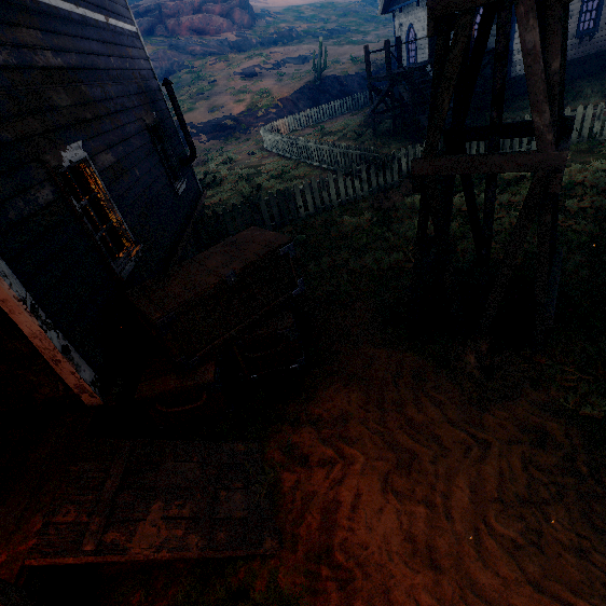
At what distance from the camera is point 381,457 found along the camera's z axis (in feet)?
11.3

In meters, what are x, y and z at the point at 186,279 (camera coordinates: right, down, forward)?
(-1.45, -0.30, 4.31)

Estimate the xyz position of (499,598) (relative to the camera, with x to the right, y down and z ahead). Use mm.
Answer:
(1509, 2260, 2658)

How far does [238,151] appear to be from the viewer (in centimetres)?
2085

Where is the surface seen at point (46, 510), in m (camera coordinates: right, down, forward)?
(-2.17, 1.75, 3.01)

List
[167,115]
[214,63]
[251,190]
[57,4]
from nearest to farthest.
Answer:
[57,4]
[167,115]
[251,190]
[214,63]

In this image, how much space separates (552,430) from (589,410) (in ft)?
1.45

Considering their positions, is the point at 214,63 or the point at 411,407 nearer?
the point at 411,407

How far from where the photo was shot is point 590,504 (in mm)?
2992

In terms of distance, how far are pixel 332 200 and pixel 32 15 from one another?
22.6ft

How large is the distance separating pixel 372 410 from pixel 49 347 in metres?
3.36

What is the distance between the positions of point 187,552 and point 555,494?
10.7 ft

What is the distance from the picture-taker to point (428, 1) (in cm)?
305

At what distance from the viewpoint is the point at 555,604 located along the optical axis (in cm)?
254

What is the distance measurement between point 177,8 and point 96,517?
5320 centimetres

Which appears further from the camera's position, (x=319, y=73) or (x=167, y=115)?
(x=319, y=73)

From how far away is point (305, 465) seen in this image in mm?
3548

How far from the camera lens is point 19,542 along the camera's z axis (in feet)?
9.29

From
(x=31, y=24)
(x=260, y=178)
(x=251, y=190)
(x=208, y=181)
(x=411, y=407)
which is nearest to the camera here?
(x=411, y=407)

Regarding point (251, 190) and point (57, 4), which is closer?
point (57, 4)

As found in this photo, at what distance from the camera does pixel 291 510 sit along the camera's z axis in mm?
3262

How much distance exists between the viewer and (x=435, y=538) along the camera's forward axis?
9.83ft

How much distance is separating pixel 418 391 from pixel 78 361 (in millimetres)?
3778
